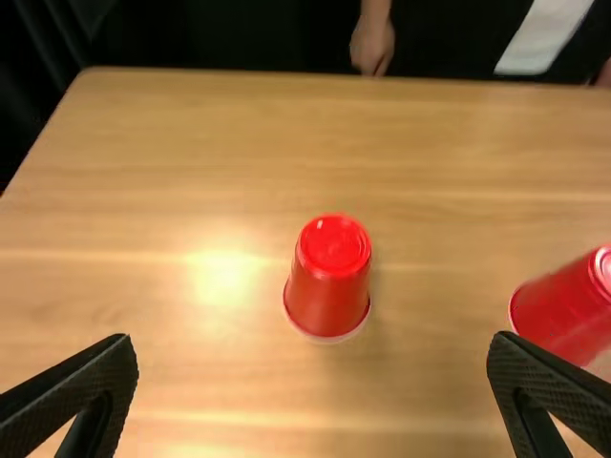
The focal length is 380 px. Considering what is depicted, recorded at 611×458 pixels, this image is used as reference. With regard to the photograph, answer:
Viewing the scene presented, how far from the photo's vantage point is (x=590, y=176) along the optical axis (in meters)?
0.509

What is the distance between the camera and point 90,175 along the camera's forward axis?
49.2 cm

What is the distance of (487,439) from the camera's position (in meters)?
0.332

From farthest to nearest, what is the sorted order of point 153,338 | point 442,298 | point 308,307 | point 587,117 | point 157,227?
point 587,117, point 157,227, point 442,298, point 153,338, point 308,307

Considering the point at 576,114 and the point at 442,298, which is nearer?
the point at 442,298

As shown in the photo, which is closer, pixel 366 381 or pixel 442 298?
pixel 366 381

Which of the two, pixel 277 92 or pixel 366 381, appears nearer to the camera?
pixel 366 381

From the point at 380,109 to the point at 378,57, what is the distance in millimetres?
112

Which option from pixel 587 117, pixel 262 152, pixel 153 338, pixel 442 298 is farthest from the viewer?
pixel 587 117

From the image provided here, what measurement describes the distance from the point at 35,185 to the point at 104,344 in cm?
51.7

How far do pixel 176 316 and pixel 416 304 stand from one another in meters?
0.256

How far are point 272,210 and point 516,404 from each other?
0.409 metres

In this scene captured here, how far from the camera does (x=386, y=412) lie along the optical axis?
34.3 centimetres

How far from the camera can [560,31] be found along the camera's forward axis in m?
0.584

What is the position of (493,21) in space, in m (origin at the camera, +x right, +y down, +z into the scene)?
(0.286, -0.320, 0.573)

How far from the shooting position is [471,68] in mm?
639

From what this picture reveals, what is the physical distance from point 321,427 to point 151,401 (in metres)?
0.159

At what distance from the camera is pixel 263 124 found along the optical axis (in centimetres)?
55.1

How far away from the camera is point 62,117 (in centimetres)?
55.1

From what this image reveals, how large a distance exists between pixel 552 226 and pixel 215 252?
1.359 ft

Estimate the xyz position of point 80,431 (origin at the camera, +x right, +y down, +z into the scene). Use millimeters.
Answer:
(-40, 36, 65)

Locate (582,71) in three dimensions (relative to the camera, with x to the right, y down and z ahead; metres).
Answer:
(0.473, -0.270, 0.637)

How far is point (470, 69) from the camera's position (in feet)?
2.102
